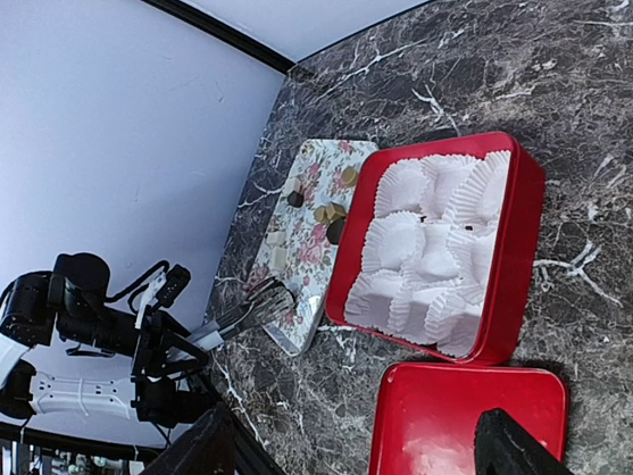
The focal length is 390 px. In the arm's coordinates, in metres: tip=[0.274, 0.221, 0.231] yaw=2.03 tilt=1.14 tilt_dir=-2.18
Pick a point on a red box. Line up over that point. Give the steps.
Red box: at (514, 256)
Where the gripper would land: (580, 403)
Gap right in the picture ~ -0.024 m
Gap up in the picture ~ 0.114 m
Picture right, in the arm's axes = (cos(yaw), sin(yaw)) = (cos(2.03), sin(2.03)) = (-0.443, 0.896)
Picture up, in the arm's axes = (-sin(yaw), cos(yaw)) = (-0.896, -0.443)
Move = gap right * picture right + gap up * picture up = -0.024 * (-0.443, 0.896) + 0.114 * (-0.896, -0.443) = (-0.092, -0.072) m
New position = tip + move = (0.274, 0.221) + (-0.092, -0.072) = (0.182, 0.149) m
Length of the move = sqrt((-0.092)**2 + (-0.072)**2) = 0.117 m
Already lined up (within 0.02 m)? 0.117 >= 0.02, so no
